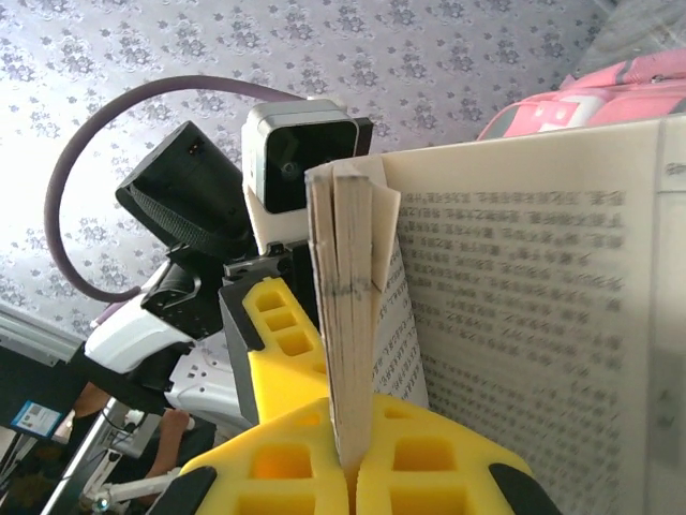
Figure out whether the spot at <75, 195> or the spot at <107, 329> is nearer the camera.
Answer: spot at <107, 329>
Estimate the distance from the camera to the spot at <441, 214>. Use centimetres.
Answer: 12.8
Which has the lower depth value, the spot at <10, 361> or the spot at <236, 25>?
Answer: spot at <236, 25>
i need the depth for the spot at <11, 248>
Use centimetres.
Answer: 68.5
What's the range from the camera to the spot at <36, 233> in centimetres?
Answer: 68.5
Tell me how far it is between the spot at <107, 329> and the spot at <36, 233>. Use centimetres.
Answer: 39.1
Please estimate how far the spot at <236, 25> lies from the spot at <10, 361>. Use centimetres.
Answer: 72.2
